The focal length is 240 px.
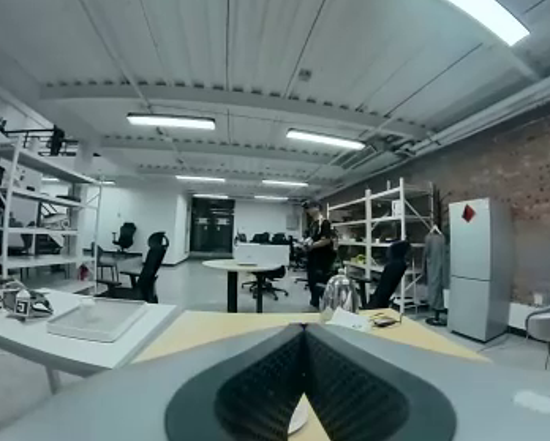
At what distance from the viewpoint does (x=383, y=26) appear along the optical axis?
1519mm

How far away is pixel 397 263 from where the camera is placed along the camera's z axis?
1.505 m

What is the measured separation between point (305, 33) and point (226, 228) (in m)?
4.288

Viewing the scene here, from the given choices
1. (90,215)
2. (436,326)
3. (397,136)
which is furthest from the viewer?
(90,215)

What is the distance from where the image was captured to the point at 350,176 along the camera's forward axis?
16.663 ft

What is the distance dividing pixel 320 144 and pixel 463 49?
287.2 cm

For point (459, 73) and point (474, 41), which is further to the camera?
point (459, 73)

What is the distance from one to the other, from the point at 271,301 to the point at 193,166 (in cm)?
330.0

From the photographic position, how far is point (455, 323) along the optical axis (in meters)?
2.107

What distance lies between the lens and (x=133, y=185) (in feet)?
16.420

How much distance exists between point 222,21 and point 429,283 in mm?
3583

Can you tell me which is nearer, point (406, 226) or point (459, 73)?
point (459, 73)

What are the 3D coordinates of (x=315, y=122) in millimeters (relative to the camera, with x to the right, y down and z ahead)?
(592, -1483, 3384)

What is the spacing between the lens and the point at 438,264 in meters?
2.487

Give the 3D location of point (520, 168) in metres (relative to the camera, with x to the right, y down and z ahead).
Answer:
(2.725, -0.568, 1.828)

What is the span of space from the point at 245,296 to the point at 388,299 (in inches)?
112.62

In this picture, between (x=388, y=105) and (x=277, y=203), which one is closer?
(x=388, y=105)

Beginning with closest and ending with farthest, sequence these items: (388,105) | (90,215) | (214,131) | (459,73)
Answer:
1. (459,73)
2. (388,105)
3. (214,131)
4. (90,215)

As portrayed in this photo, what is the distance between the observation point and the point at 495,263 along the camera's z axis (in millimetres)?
1815

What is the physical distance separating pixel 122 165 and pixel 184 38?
386.6cm

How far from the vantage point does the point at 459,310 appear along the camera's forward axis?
2090 millimetres

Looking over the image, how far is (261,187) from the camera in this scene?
5.316 meters

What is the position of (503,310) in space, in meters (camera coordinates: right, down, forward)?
(2.443, 1.022, 1.839)
